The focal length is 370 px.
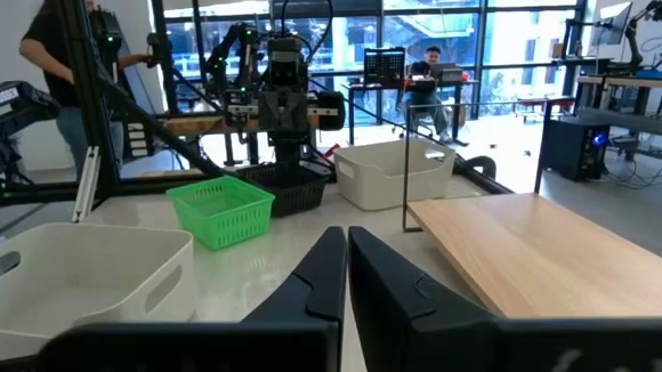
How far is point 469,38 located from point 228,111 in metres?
3.821

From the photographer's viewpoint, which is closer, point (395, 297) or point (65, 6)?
point (395, 297)

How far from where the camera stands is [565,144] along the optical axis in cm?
317.6

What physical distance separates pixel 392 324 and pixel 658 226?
3.028 m

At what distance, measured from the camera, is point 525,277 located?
356 millimetres

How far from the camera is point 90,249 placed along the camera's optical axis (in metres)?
0.420

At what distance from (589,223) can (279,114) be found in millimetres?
434

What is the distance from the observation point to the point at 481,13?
3.730 meters

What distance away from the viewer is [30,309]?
1.269 feet

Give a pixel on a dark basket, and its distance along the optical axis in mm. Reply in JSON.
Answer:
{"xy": [298, 188], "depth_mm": 612}

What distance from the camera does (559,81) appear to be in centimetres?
394.4

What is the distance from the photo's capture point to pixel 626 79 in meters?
3.027

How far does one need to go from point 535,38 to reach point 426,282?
14.852ft

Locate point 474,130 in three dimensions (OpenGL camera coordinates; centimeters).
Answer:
(154.6, 59.9, -409.5)

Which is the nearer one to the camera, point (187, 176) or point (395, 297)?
point (395, 297)

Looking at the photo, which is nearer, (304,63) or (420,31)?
(304,63)

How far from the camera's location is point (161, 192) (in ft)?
2.418

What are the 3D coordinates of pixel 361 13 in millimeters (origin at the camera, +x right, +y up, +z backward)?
(290, 1683, -3649)
